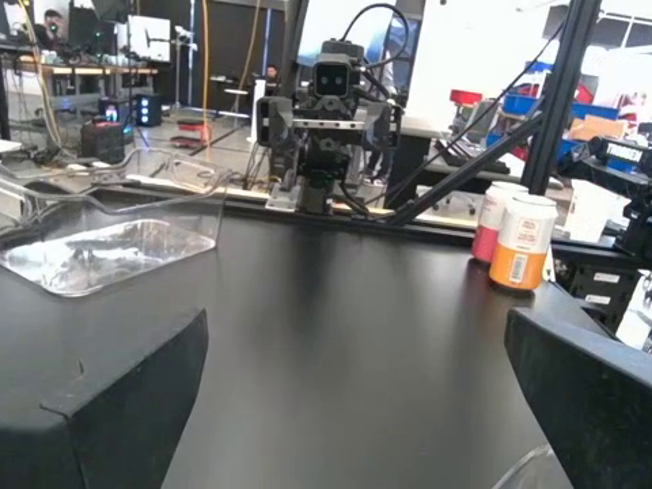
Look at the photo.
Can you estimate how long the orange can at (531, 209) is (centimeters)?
13.5 cm
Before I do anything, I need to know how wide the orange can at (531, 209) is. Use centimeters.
6.7 cm
